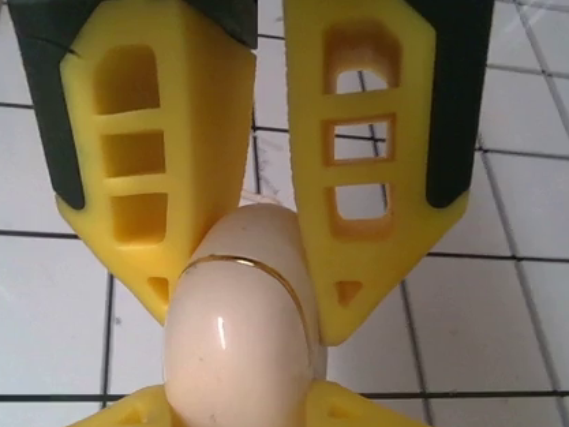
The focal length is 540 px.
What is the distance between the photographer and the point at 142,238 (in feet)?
0.31

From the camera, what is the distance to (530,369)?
1.273ft

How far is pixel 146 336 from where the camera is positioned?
317 millimetres

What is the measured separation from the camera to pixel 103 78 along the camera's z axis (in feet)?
0.26

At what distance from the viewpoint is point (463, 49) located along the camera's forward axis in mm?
72

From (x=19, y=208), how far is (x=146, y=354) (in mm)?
125

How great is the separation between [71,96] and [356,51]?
44mm

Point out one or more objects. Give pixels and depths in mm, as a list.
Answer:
- white-tiled table (22, 308): 302 mm
- cream charging case (236, 355): 77 mm

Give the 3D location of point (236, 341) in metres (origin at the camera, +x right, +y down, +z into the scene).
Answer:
(-0.007, 0.019, 0.077)

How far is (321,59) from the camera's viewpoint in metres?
0.07

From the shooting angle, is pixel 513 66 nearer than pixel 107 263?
No

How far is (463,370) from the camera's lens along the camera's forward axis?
372mm

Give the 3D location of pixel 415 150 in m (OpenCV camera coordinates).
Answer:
(0.018, -0.009, 0.080)

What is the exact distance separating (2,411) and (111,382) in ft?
0.20

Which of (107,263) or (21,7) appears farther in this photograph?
(107,263)

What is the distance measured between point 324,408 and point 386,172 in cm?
3.6

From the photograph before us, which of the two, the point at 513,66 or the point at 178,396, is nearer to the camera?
the point at 178,396

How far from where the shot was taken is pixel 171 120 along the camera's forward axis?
0.267 feet
